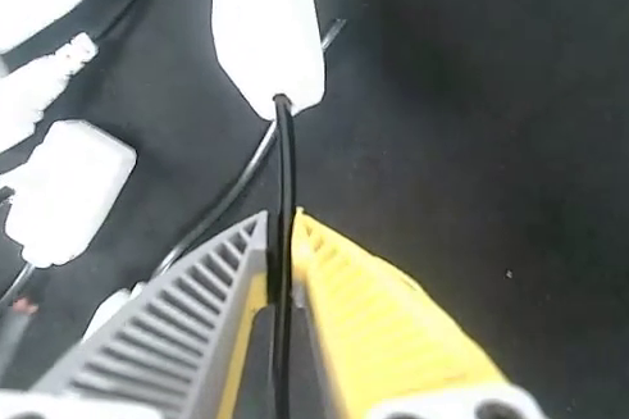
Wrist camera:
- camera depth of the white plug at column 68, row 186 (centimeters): 20.9
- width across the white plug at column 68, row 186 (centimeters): 3.7
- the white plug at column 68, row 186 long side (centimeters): 5.2
